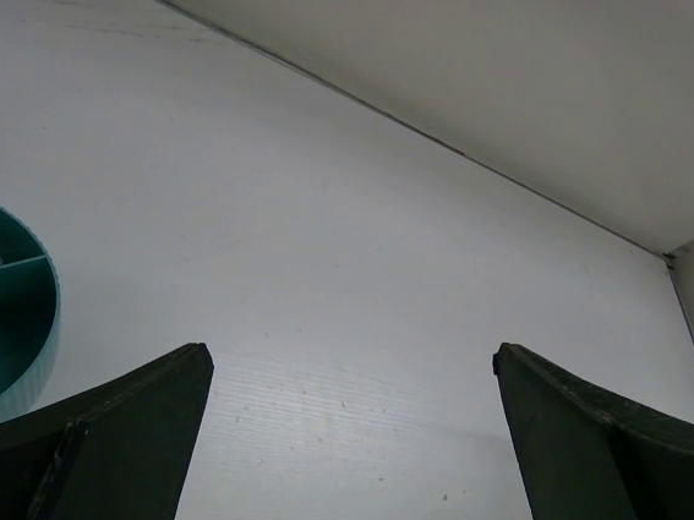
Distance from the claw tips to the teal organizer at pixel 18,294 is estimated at 9.6 inches.
